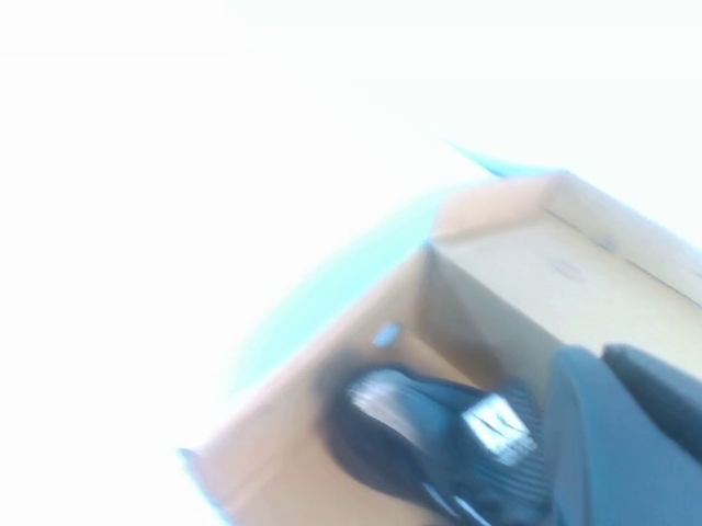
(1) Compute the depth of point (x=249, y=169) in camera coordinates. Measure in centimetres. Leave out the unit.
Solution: 67.8
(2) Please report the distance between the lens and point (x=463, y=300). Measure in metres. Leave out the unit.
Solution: 0.465
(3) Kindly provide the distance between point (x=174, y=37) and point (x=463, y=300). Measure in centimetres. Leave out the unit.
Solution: 53.9
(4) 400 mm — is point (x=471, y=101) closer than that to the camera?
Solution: No
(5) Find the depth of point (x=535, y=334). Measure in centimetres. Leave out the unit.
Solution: 42.9
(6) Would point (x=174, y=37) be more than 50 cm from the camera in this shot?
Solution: Yes
